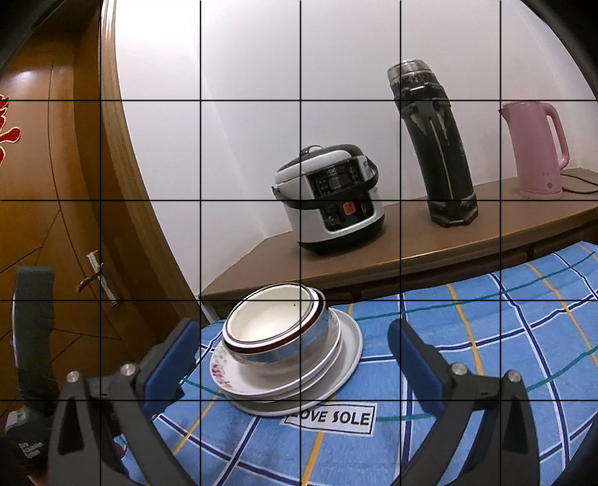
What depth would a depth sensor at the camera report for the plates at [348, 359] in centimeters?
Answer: ~24.8 cm
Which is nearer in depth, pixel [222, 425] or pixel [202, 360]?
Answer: pixel [222, 425]
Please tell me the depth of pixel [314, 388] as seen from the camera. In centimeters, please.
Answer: ~21.6 cm
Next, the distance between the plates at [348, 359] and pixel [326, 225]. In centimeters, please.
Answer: ~25.2 cm
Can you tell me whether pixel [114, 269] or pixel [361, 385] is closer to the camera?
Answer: pixel [361, 385]
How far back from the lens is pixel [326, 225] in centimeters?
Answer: ~42.4 cm
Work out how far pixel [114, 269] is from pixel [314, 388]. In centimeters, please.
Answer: ~60.6 cm
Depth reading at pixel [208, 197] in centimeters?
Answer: ~62.4 cm
